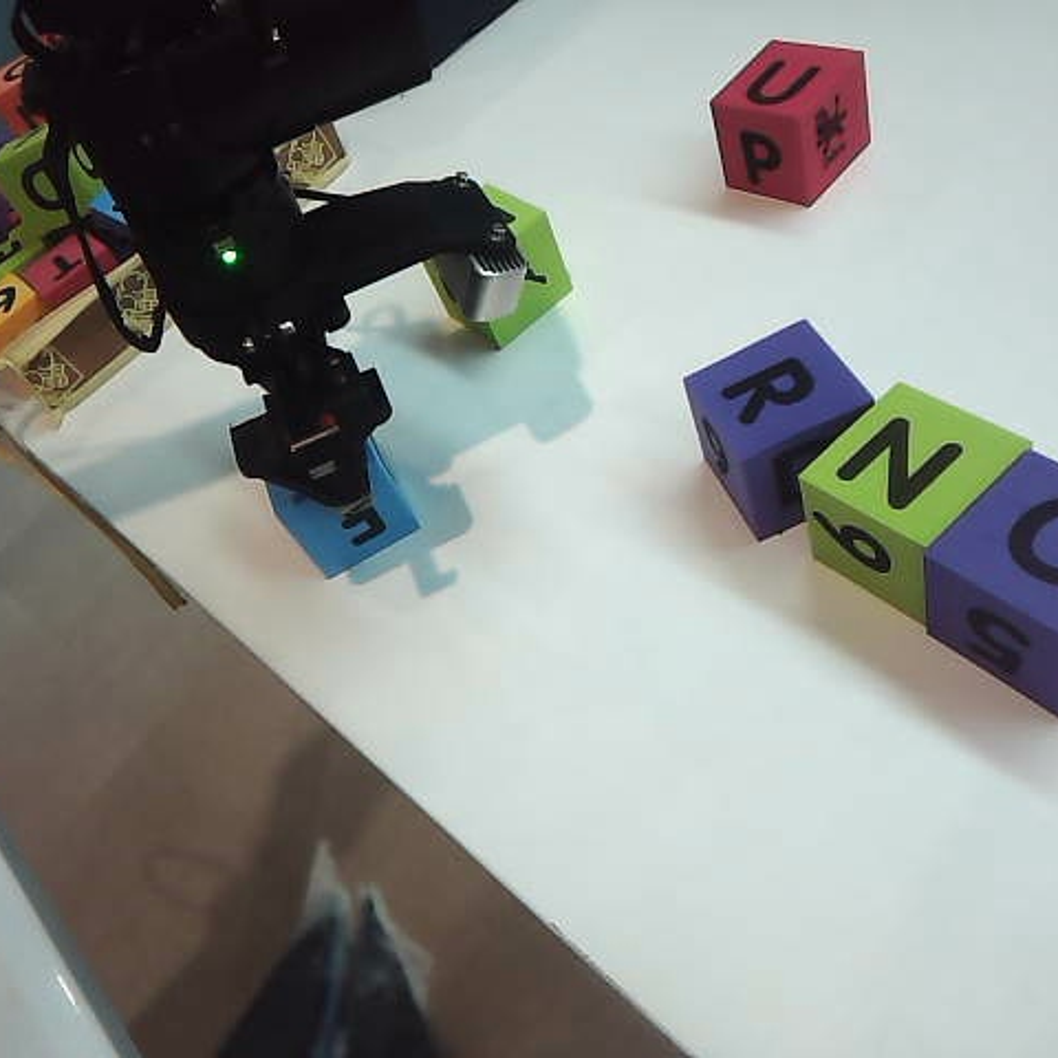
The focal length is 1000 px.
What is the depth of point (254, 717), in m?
1.42
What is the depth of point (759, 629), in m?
0.37
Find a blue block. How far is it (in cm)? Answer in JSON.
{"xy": [333, 545], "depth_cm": 44.7}
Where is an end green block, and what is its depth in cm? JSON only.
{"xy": [911, 463], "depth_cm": 32.6}
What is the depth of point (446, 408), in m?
0.50
